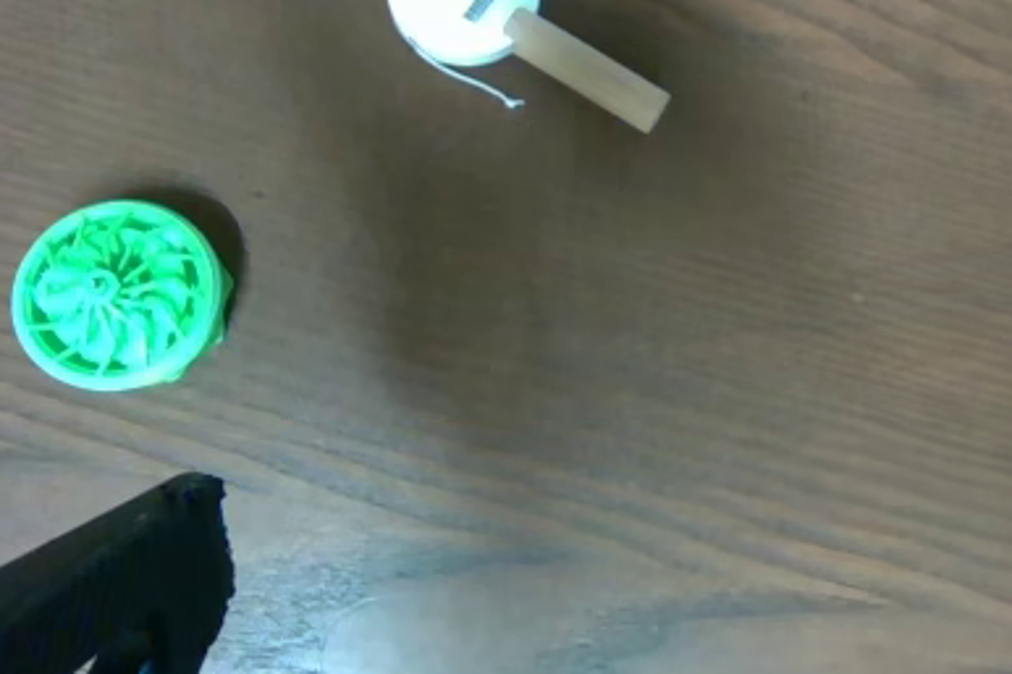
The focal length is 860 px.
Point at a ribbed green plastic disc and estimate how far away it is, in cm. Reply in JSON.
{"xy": [124, 284], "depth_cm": 22.9}
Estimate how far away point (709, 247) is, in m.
0.289
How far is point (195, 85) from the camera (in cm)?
26.6
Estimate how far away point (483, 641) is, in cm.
24.9
